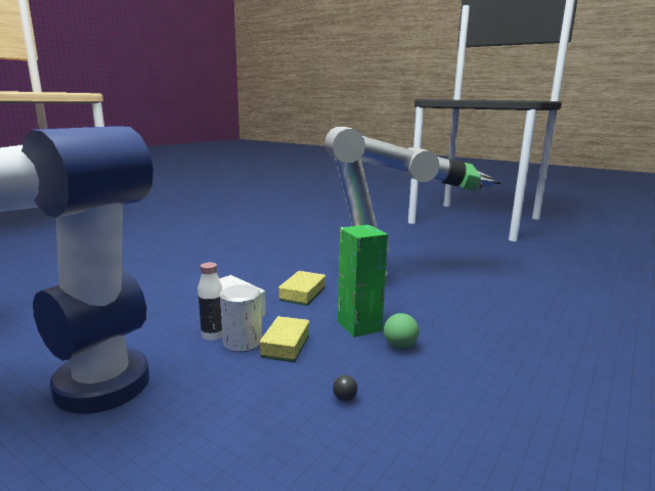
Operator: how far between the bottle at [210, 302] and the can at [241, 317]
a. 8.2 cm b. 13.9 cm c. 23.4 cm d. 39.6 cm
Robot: a
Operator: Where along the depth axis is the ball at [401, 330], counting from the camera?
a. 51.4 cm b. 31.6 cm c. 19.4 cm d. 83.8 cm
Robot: d
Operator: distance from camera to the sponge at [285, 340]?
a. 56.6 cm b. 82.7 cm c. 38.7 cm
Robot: b
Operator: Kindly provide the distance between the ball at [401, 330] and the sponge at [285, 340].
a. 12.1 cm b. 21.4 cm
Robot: b
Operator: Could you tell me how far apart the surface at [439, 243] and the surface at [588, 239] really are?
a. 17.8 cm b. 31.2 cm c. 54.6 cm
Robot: c
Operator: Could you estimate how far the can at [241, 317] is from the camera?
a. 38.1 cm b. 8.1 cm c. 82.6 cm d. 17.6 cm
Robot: c
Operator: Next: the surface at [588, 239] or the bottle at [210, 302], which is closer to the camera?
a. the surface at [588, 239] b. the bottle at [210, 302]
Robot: b
